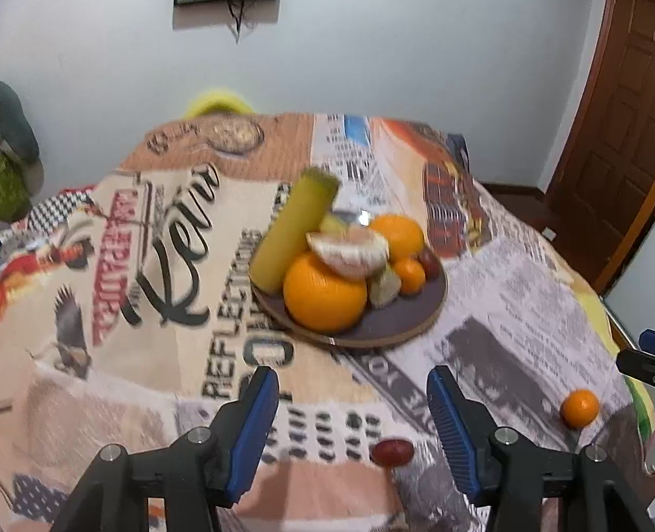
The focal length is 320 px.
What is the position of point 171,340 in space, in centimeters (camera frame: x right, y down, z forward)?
(-13.4, 6.1, 24.6)

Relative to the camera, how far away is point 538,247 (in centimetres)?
40.4

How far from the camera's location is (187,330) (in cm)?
25.5

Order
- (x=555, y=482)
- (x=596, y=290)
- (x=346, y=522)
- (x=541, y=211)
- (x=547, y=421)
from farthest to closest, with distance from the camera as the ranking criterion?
(x=541, y=211) → (x=596, y=290) → (x=547, y=421) → (x=346, y=522) → (x=555, y=482)

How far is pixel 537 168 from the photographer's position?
1849 mm

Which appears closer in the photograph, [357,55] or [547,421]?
[547,421]

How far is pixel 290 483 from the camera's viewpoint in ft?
0.541

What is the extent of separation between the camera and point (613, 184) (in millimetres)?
1300

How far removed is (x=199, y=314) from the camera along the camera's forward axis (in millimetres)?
267

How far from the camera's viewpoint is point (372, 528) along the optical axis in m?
0.140

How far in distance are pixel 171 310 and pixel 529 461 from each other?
0.286 meters

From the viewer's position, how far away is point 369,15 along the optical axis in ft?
3.409

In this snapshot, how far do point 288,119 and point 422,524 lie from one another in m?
0.686

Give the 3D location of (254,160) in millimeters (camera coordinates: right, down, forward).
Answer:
(-122, -176, 503)

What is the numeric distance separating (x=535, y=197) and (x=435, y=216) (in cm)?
212.4

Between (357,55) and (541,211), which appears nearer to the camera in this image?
(357,55)

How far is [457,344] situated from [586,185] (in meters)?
2.055

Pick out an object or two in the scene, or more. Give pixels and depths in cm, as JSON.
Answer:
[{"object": "plate", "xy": [422, 320], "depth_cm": 26.2}]
